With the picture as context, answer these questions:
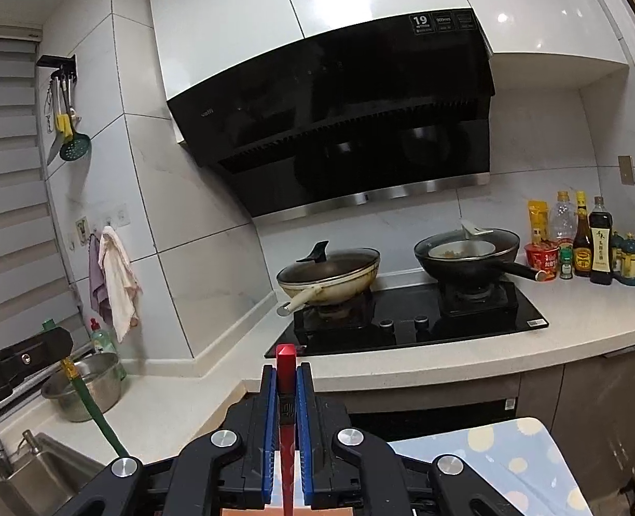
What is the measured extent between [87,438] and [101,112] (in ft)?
2.897

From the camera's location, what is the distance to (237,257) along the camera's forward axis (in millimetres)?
1125

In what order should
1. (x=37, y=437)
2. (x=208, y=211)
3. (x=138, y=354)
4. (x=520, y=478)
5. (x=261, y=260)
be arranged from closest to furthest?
(x=520, y=478) → (x=37, y=437) → (x=138, y=354) → (x=208, y=211) → (x=261, y=260)

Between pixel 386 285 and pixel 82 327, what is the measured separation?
1.129 meters

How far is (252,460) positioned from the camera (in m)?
0.067

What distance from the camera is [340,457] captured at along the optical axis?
0.070 metres

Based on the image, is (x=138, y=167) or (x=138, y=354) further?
(x=138, y=354)

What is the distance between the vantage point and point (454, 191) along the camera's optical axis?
1.073 meters

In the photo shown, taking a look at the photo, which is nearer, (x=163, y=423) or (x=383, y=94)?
(x=163, y=423)

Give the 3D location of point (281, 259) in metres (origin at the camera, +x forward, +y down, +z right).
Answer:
(1.311, 0.005, -0.146)

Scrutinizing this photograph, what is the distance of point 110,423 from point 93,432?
5.5 cm

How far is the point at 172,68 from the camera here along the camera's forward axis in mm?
808

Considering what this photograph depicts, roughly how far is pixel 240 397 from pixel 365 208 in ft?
2.564

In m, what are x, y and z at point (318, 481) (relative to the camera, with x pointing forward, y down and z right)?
(0.061, 0.051, 0.001)

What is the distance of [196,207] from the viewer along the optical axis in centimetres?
94.3

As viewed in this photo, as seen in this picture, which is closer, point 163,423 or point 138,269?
point 163,423

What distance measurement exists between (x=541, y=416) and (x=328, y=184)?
37.67 inches

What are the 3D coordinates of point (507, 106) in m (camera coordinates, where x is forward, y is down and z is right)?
(0.942, -0.575, 0.707)

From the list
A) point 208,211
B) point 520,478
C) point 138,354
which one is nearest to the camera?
point 520,478

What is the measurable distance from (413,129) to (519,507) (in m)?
0.962

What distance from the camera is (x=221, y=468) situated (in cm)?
6.4

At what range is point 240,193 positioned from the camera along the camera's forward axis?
113.8cm

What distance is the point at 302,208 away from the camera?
3.839ft
